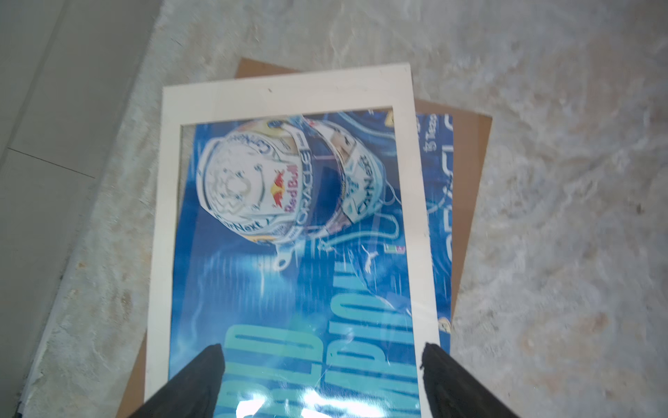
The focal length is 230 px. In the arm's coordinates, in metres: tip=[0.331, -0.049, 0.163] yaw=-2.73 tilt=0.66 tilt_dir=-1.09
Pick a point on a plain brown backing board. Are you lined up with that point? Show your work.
Plain brown backing board: at (471, 125)
Spot straight below the gripper: (328, 304)
Gap right in the image ≈ 0.165 m
Gap up in the image ≈ 0.180 m
Image right, in the arm's axes = (cos(yaw), sin(yaw)) = (cos(-2.73), sin(-2.73)) = (-0.916, -0.400)
Image up, in the arm's axes = (-sin(yaw), cos(yaw)) = (0.400, -0.916)
Move = gap right * image right + gap up * image up = 0.165 * (-0.916, -0.400) + 0.180 * (0.400, -0.916) = (-0.079, -0.231) m
Target = tip + move = (0.331, -0.049) + (-0.079, -0.231) = (0.252, -0.280) m
Distance to move = sqrt((-0.079)^2 + (-0.231)^2) = 0.244 m
Lined up (within 0.02 m)? 0.244 >= 0.02, so no
